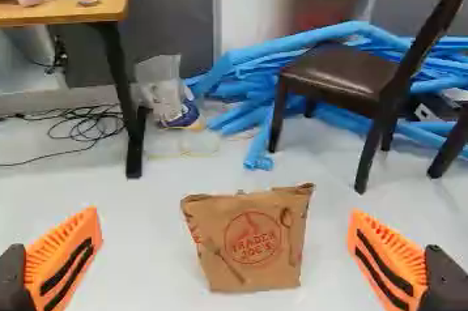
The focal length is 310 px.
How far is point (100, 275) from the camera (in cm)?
105.9
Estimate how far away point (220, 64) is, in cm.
145.9
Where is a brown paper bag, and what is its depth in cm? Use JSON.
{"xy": [250, 242], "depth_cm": 97.0}
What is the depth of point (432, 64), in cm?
165.9
